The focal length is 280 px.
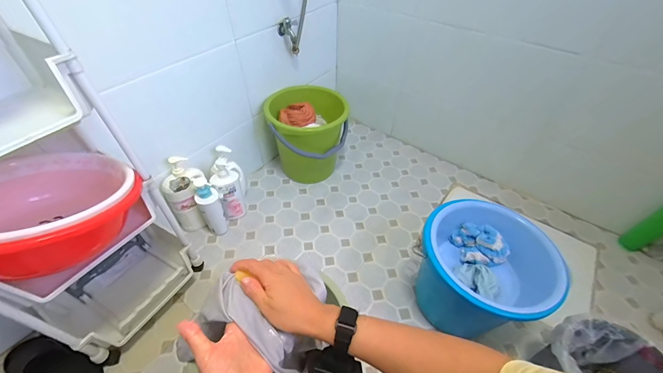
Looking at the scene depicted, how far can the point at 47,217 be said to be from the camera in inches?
24.19

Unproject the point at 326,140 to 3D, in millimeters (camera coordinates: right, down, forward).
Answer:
(-21, -178, 1109)

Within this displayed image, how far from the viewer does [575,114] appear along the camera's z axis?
3.488 ft

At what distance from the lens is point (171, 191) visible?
2.959 feet

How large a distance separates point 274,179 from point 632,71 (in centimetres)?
119.7

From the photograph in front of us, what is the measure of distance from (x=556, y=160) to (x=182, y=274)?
5.165 ft

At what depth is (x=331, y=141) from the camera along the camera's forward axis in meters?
1.126

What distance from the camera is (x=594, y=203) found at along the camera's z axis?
1.158 metres

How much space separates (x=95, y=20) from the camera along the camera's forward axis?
0.715 metres

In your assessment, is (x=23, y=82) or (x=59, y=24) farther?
(x=59, y=24)

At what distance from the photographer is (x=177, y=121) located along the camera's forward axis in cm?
94.3

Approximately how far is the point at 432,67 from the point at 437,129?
15.66 inches

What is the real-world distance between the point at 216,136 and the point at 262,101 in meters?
0.227

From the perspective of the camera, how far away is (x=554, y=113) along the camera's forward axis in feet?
3.689

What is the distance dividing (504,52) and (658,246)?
0.894 metres

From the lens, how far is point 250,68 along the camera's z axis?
3.333ft

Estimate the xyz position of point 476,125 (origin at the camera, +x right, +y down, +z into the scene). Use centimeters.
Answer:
(76.2, -31.8, 149.8)

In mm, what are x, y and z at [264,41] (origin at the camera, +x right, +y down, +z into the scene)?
(-239, -520, 1020)

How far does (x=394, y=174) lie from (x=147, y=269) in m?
1.018

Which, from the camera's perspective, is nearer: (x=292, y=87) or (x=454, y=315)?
(x=454, y=315)

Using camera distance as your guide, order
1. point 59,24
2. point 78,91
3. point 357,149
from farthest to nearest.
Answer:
1. point 357,149
2. point 59,24
3. point 78,91

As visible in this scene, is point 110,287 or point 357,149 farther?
point 357,149

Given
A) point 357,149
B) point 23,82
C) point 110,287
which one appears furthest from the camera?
point 357,149
